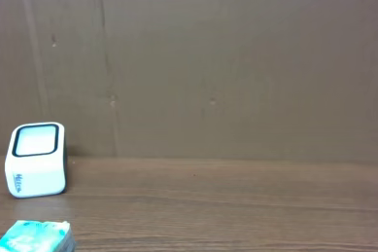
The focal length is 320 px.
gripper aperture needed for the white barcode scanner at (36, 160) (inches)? Around 3.7 in, I'd say.
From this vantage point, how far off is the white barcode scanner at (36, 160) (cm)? About 49.6 cm from the camera.
